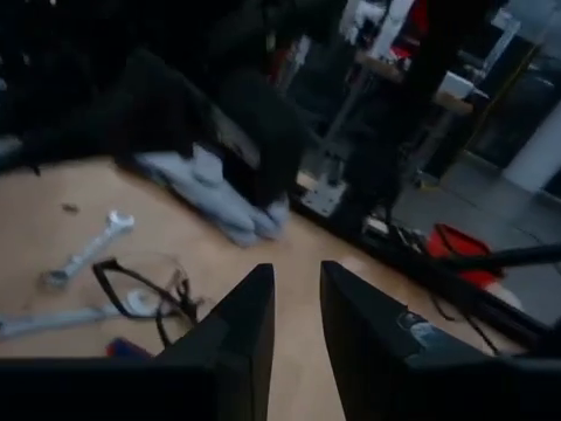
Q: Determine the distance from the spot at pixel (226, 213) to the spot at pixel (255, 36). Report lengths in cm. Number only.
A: 32.9
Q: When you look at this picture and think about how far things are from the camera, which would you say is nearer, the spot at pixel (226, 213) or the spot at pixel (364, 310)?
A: spot at pixel (364, 310)
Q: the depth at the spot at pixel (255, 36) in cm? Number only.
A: 19.0
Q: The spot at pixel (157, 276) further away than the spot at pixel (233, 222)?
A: nope
